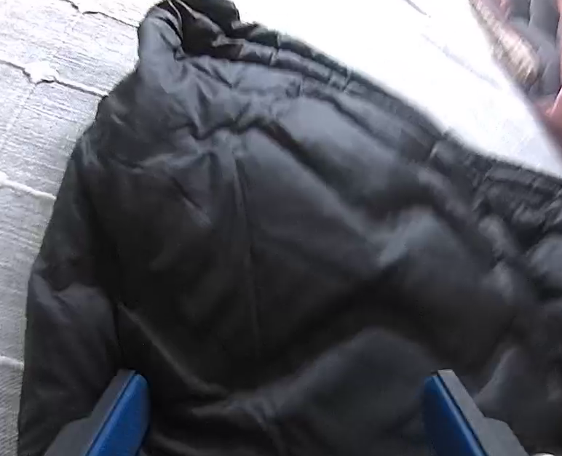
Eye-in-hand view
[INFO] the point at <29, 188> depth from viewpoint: 15.4 cm.
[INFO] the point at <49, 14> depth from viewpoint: 19.9 cm.
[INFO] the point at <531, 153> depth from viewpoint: 70.9 cm.
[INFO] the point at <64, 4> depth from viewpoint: 20.8 cm.
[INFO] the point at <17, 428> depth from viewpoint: 10.9 cm.
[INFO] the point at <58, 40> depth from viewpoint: 19.5 cm.
